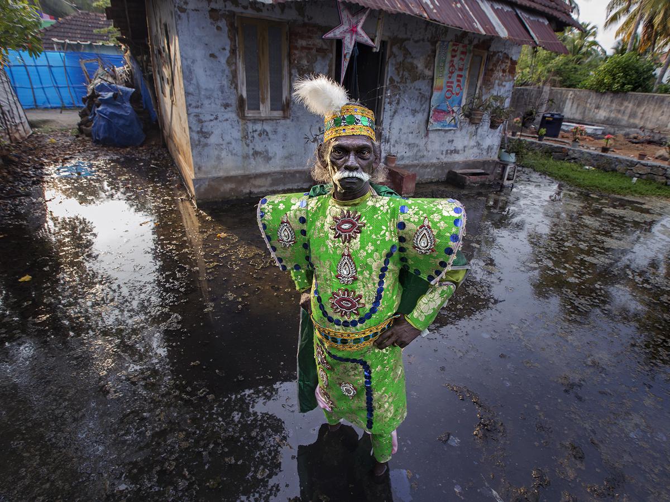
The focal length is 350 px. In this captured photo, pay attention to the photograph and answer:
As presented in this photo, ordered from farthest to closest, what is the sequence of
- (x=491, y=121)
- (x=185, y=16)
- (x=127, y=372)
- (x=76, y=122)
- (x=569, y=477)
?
(x=76, y=122), (x=491, y=121), (x=185, y=16), (x=127, y=372), (x=569, y=477)

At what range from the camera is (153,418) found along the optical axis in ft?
8.46

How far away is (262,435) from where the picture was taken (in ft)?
8.26

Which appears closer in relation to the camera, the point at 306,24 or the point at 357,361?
the point at 357,361

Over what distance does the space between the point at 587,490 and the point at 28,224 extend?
740 cm

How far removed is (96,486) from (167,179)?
6.97 meters

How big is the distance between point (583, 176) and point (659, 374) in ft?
26.9

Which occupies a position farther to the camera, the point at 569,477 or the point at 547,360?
the point at 547,360

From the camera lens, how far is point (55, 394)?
8.95ft

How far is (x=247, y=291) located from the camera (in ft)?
13.5

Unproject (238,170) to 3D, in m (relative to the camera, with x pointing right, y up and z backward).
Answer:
(-1.81, 1.51, -6.58)

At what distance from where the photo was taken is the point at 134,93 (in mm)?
12859

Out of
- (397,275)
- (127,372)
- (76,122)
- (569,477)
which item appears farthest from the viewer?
(76,122)

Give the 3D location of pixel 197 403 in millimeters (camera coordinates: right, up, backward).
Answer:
(-1066, -1182, -2725)

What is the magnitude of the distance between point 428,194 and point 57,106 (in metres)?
18.6

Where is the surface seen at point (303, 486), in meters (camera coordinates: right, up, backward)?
(-0.20, -1.47, -2.20)

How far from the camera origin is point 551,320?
12.9ft

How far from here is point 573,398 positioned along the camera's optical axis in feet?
9.60

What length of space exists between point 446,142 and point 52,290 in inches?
319

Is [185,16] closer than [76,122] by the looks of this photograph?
Yes

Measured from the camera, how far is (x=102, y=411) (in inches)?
103

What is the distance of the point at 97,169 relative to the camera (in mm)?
8516

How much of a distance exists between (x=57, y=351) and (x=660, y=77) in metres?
24.7
